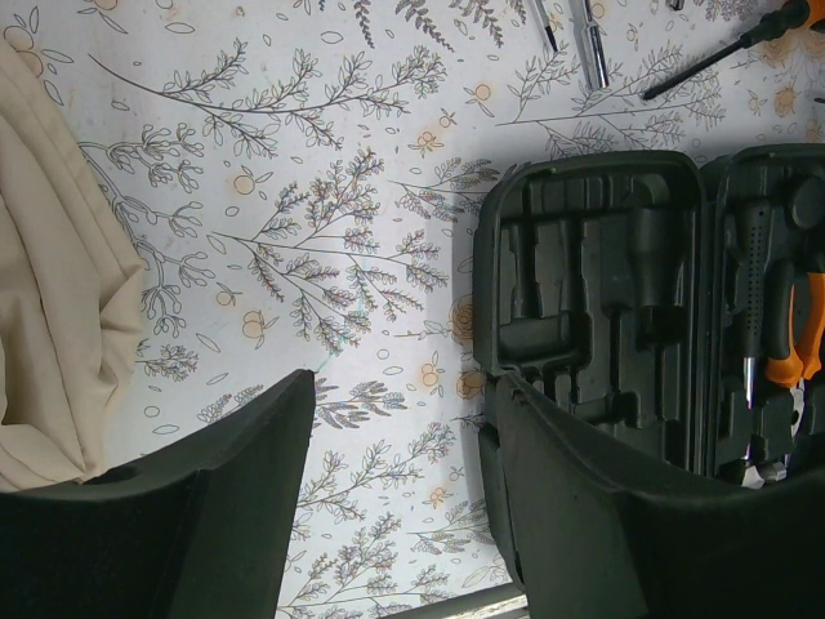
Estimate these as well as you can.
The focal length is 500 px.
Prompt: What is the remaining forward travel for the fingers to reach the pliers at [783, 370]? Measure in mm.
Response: Close to 112 millimetres.

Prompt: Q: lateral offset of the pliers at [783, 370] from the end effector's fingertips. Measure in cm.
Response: I'd say 26.4 centimetres right.

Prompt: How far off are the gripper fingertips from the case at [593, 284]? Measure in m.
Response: The case at [593, 284] is 0.170 metres away.

